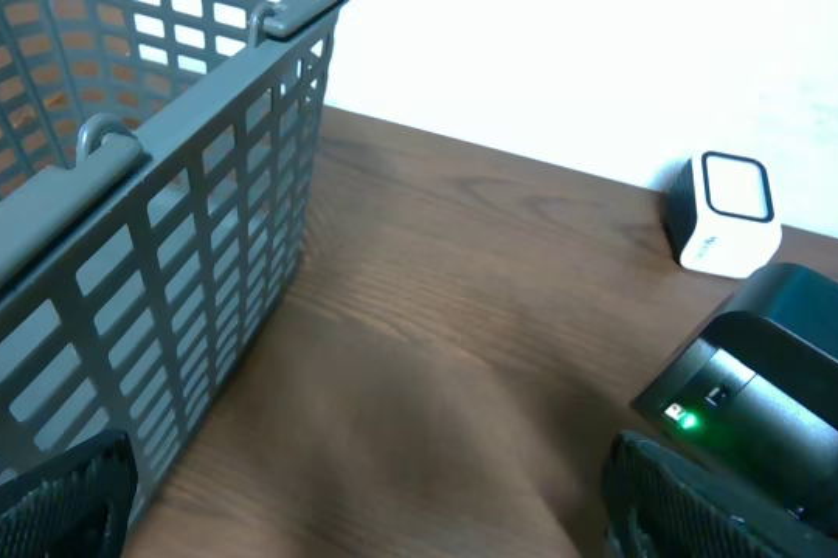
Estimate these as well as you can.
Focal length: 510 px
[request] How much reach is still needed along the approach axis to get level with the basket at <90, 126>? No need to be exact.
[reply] The basket at <90, 126>: 0.07m.
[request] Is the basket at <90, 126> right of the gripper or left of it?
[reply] Left for the basket at <90, 126>.
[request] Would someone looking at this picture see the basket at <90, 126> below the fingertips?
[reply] No.
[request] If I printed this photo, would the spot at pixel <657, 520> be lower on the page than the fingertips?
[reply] Yes.
